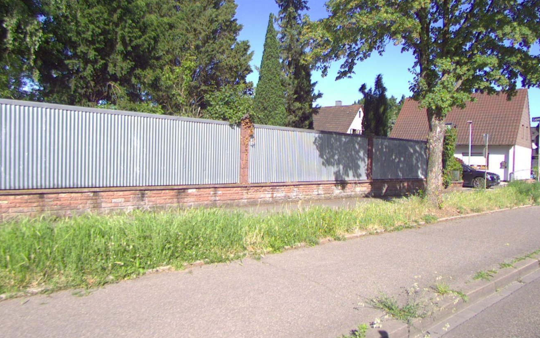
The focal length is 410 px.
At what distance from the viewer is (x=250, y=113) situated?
11045 millimetres

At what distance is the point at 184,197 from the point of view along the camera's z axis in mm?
9695

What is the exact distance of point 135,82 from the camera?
10.7m

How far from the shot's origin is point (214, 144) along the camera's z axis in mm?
10210

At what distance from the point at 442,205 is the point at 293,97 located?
16.7 feet

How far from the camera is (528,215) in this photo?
1174 cm

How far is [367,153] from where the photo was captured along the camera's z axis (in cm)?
1520

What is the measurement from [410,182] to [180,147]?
1119cm

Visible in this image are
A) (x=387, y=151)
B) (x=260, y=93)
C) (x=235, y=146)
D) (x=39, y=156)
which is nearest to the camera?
(x=39, y=156)

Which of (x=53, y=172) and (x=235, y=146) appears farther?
(x=235, y=146)

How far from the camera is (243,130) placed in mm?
10932

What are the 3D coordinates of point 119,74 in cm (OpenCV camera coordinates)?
(-385, -233, 1013)

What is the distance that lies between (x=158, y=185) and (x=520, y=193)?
13.9 m

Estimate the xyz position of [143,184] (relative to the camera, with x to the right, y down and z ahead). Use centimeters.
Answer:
(-284, 33, 893)

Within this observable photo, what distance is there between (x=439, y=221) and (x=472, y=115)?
3150 centimetres

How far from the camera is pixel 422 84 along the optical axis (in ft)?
37.6

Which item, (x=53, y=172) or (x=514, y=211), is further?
(x=514, y=211)

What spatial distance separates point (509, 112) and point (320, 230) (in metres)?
34.9

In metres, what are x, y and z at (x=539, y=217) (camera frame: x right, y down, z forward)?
(7.04, 1.23, 11.35)

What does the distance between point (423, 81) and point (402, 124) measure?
31.0 meters

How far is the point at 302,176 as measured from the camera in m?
12.7

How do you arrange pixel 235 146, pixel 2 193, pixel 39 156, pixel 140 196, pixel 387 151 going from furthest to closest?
pixel 387 151 → pixel 235 146 → pixel 140 196 → pixel 39 156 → pixel 2 193

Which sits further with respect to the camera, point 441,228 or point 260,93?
point 260,93
